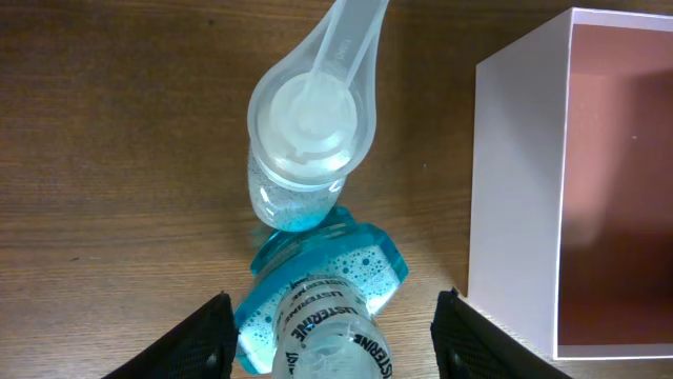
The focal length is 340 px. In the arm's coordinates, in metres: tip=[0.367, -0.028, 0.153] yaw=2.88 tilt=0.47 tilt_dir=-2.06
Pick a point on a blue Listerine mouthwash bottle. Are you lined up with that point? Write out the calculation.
Blue Listerine mouthwash bottle: at (330, 270)
Where the gripper would land: (334, 311)
Offset right in the picture: about 0.002 m
Offset up in the picture: about 0.005 m
Picture right, in the arm's axes = (cos(yaw), sin(yaw)) = (cos(2.88), sin(2.88)) = (-0.966, 0.259)
Picture up, in the arm's axes = (-sin(yaw), cos(yaw)) = (-0.259, -0.966)
Move = offset right * picture right + offset up * picture up = 0.002 * (-0.966, 0.259) + 0.005 * (-0.259, -0.966) = (-0.003, -0.004) m
New position = tip + move = (0.367, -0.028) + (-0.003, -0.004) = (0.364, -0.032) m
Length of the move = sqrt((-0.003)^2 + (-0.004)^2) = 0.005 m
Lined up (within 0.02 m)? 0.005 < 0.02, so yes
